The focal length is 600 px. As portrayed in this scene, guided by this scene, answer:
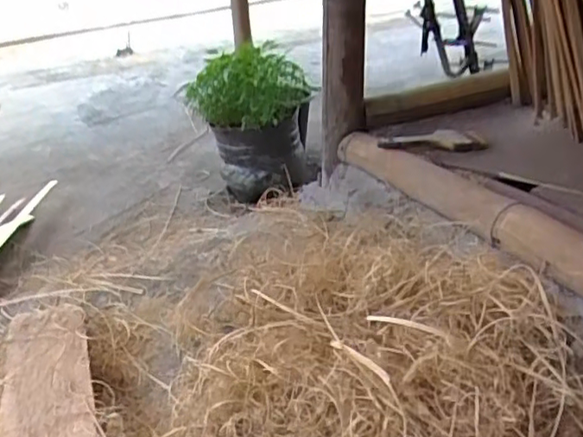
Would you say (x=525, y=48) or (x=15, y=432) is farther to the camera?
(x=525, y=48)

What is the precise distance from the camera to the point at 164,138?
2086 mm

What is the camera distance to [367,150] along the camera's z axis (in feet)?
4.163

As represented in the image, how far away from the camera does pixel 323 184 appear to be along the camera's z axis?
140.6cm

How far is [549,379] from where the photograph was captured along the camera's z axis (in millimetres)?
786

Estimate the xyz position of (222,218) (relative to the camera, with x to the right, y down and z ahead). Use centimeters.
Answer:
(-17.5, -0.1, 151.8)

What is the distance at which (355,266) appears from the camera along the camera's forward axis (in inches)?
40.24

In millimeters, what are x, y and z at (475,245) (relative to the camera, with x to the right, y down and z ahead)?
(283, 42, 942)

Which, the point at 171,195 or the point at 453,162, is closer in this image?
the point at 453,162

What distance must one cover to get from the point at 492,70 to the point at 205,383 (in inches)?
45.14

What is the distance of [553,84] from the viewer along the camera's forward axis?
1375mm

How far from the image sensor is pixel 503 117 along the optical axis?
4.502 ft

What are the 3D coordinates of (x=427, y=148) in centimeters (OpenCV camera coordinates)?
(27.4, -14.3, 123.3)

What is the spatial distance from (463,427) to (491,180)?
51.6cm

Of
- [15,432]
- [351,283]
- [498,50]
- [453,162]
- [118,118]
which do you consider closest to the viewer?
[15,432]

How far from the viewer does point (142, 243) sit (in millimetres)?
1433

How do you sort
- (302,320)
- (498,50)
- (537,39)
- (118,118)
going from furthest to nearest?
(118,118), (498,50), (537,39), (302,320)

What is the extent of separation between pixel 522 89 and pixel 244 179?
713 mm

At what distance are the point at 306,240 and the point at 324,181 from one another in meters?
0.324

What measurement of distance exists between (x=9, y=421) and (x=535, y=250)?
759 mm

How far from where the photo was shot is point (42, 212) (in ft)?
5.281

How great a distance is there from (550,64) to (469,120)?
22.6 cm

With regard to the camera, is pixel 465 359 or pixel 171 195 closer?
pixel 465 359
